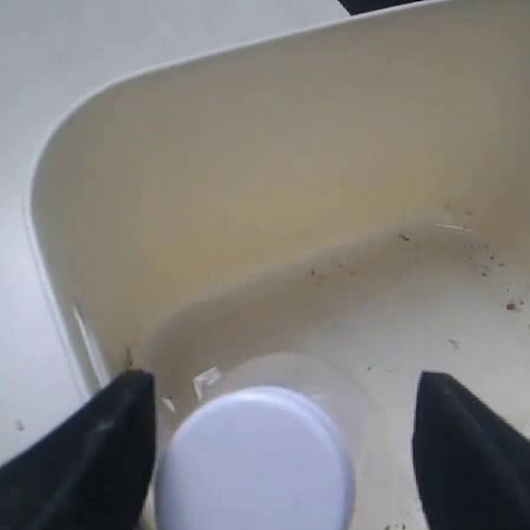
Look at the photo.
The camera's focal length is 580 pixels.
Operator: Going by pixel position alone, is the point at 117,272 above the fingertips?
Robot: Yes.
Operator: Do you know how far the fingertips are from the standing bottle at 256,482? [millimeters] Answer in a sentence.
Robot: The standing bottle at 256,482 is located 20 mm from the end effector's fingertips.
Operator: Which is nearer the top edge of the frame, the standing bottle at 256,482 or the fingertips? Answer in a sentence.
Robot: The fingertips are closer to the top edge than the standing bottle at 256,482.
